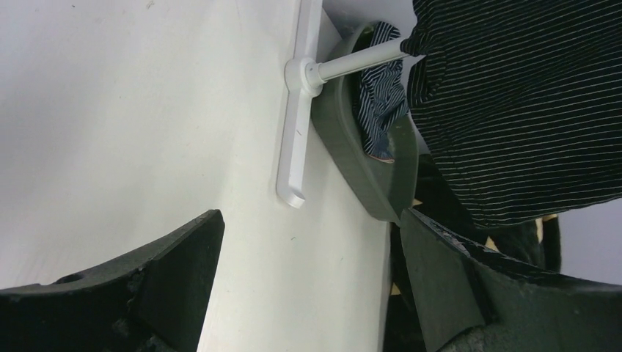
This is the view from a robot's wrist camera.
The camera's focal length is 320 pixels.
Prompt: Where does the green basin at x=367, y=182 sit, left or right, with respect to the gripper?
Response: My answer: right.

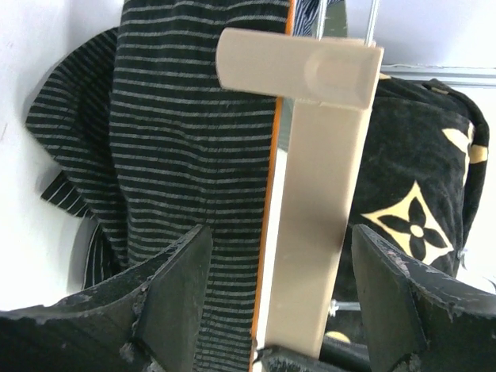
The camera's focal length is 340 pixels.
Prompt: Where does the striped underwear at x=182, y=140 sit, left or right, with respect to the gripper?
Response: My answer: left.

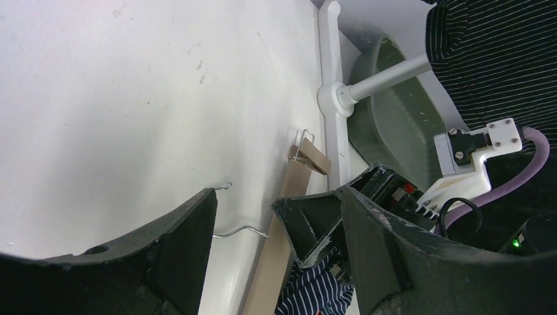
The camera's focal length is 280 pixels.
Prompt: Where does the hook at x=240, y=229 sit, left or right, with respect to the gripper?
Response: My answer: left.

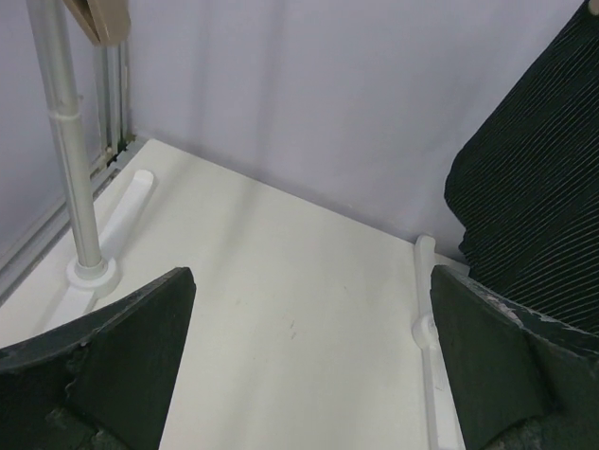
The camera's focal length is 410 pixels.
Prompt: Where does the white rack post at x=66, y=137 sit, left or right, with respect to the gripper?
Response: My answer: left.

